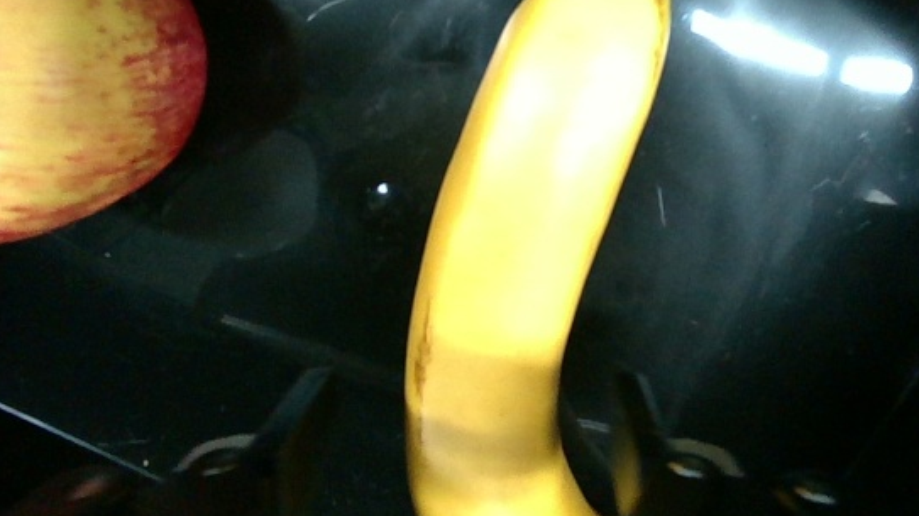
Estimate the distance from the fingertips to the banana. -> Measured at the fingertips, my distance to the banana is 8.9 cm.
